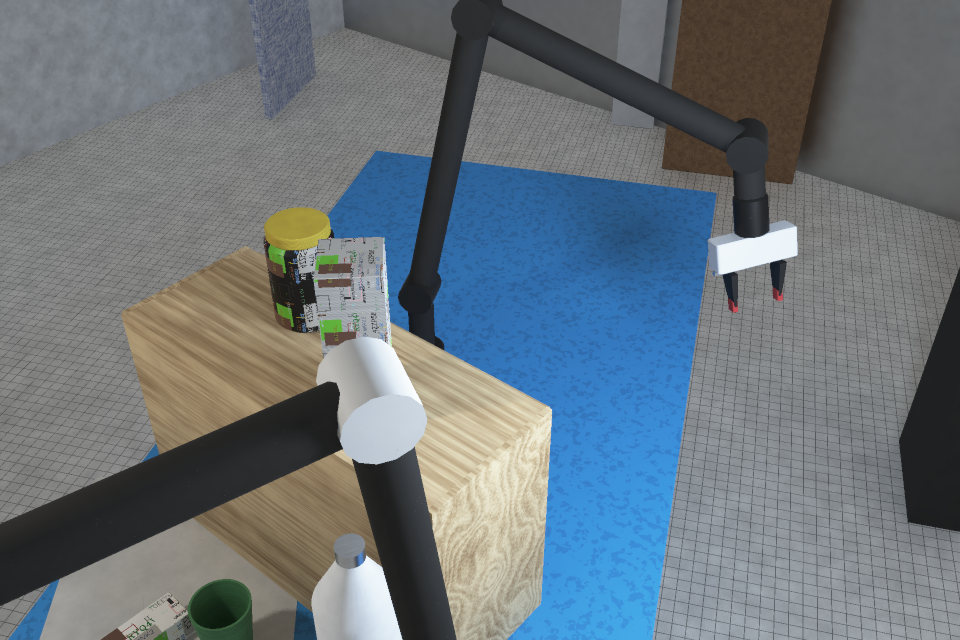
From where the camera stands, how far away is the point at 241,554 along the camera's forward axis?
51.86 inches

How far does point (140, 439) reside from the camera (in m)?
2.578

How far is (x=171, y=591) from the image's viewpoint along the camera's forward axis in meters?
1.276

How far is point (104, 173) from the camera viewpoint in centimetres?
373.5

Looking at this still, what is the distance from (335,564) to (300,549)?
0.246 metres

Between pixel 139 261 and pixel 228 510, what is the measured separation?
2179mm

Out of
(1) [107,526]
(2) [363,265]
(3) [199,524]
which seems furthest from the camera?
(3) [199,524]

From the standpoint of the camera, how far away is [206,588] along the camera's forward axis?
3.833 feet

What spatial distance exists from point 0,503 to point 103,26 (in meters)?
2.231

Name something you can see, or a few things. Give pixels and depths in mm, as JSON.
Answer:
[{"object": "jar", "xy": [294, 265], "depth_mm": 1104}]

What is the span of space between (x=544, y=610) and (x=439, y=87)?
342.3 centimetres

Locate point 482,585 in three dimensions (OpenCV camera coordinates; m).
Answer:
(0.003, 0.296, 1.097)

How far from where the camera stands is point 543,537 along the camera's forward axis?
1.181 meters

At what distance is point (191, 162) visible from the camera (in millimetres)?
3805

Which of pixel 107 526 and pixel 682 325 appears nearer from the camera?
pixel 107 526

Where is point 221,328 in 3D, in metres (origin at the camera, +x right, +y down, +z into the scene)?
(-0.309, 0.010, 1.177)

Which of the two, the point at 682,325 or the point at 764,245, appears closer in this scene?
the point at 764,245

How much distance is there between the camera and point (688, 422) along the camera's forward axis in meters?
2.627
